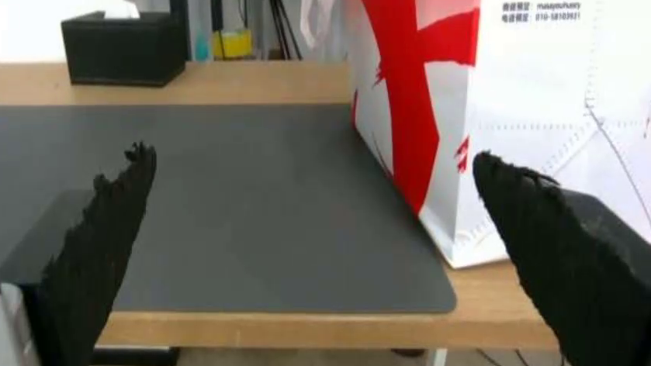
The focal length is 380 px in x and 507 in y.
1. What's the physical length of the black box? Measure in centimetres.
around 23.2 centimetres
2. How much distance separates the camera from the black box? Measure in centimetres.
around 72.3 centimetres
